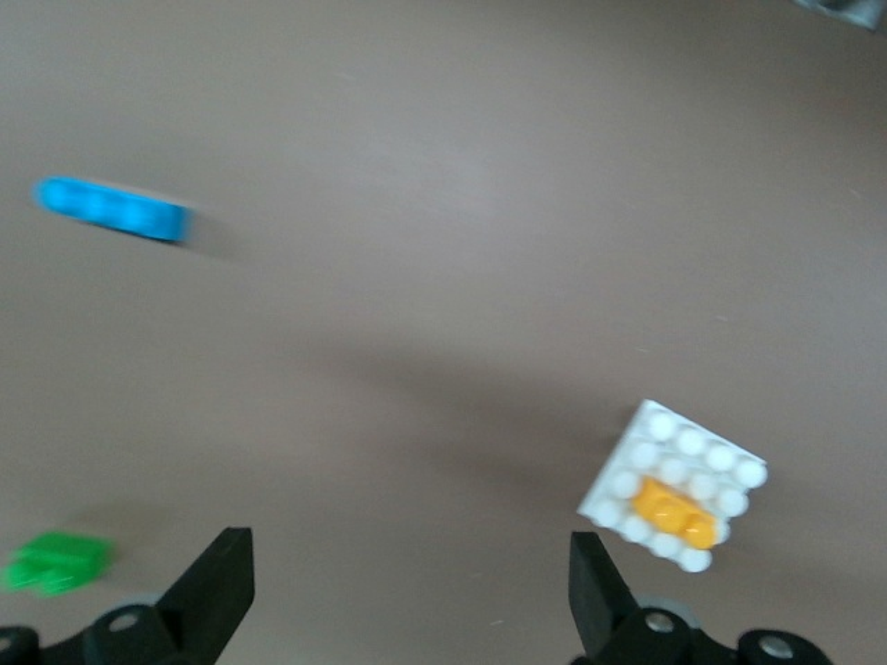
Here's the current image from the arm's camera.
### In the left-right direction, how far is the small orange-yellow plastic two-stud block at (663, 506) from the fingers? In mm, please.
right 197 millimeters

### How much approach distance remains between the fingertips and the small orange-yellow plastic two-stud block at (663, 506)? In mm, please.
roughly 292 millimeters

